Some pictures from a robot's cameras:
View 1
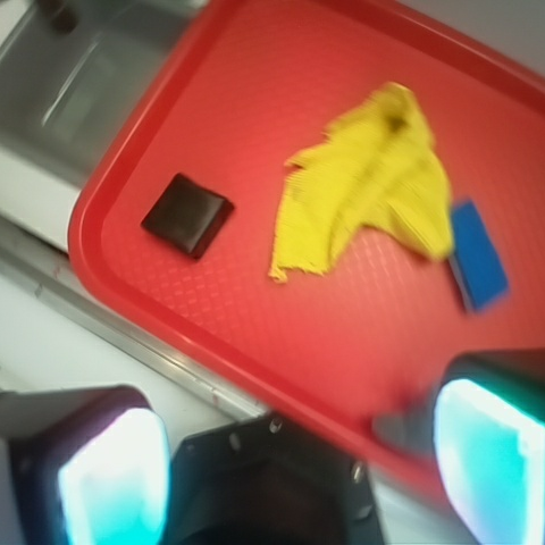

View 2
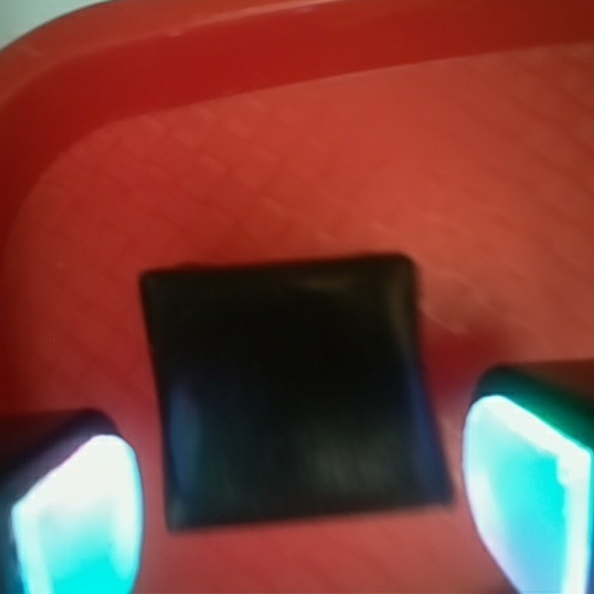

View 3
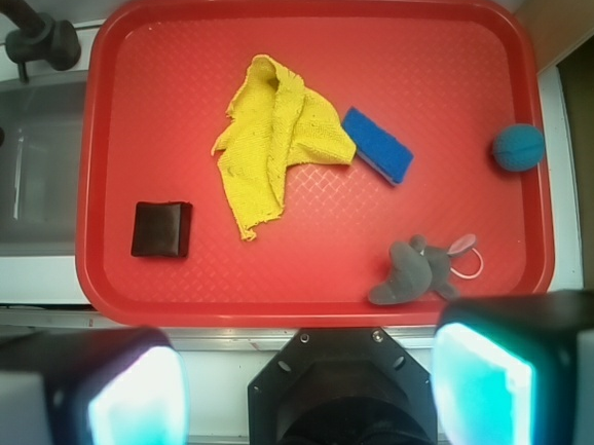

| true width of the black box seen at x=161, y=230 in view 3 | 0.044 m |
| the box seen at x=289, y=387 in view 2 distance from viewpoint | 0.066 m |
